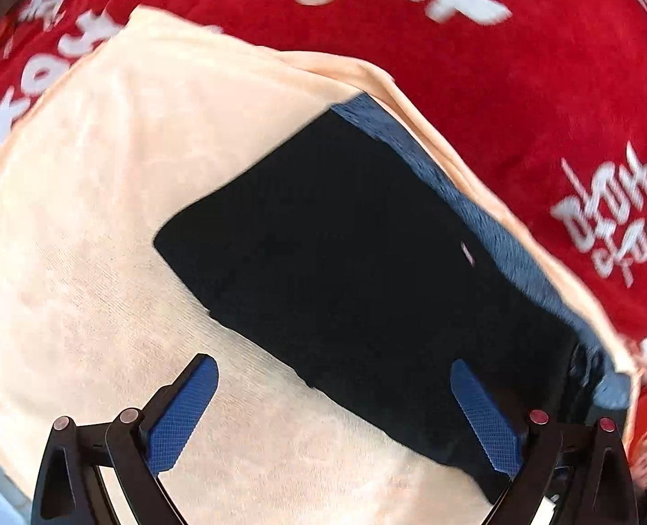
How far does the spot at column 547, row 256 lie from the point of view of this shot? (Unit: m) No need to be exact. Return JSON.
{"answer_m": 0.25}
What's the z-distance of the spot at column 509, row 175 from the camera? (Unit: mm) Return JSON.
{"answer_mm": 224}
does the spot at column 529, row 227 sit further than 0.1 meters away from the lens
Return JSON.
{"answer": true}
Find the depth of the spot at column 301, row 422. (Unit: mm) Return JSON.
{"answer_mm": 147}
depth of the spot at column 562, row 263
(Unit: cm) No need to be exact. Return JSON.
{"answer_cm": 25}
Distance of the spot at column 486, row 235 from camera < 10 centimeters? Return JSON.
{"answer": false}
